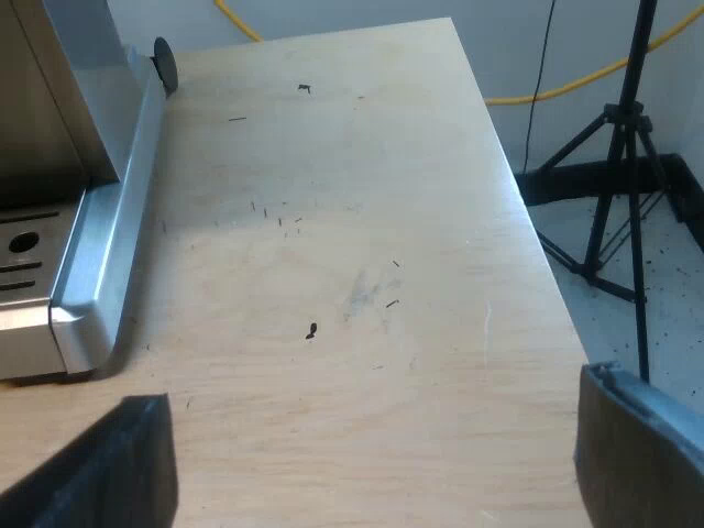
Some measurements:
Point to a black tripod, then give the depth in cm.
Answer:
(631, 165), 124.0cm
How far does the camera sit from the surface at (123, 303) (cm)? Leave out the unit.
Answer:
42.9
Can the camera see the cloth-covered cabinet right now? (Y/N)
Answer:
N
Find the depth of the surface at (571, 39). Use cm. Leave out the unit.
Answer:
126.5
